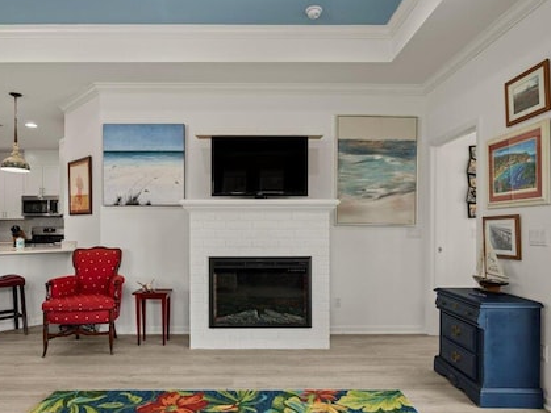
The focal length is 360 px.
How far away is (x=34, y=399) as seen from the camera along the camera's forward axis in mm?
2412

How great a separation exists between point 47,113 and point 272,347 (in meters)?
4.37

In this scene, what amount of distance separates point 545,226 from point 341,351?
2011 millimetres

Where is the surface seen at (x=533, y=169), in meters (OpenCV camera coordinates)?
(1.80, -0.25, 2.67)

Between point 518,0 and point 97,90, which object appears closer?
point 518,0

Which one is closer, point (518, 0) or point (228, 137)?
point (518, 0)

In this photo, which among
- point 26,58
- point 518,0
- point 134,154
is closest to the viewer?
point 518,0

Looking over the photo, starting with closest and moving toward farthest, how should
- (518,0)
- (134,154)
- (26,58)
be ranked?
(518,0)
(26,58)
(134,154)

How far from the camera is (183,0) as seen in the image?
10.1 feet

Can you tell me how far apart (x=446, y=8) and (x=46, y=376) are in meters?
4.24

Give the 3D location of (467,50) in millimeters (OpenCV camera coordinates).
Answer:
(1729, -1401, 3483)

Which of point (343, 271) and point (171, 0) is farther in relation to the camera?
point (343, 271)

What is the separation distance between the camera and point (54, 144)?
259 inches

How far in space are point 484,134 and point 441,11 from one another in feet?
3.56

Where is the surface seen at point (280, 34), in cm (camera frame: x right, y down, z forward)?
(4, -163, 358)

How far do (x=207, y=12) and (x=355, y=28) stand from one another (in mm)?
1404

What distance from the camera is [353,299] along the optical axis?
166 inches

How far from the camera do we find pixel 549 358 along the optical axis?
2483 millimetres

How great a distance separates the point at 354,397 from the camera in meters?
2.55

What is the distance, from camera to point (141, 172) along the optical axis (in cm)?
410

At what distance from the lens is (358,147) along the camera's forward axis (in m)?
4.29

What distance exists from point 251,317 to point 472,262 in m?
2.75

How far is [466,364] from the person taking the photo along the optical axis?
2.65m
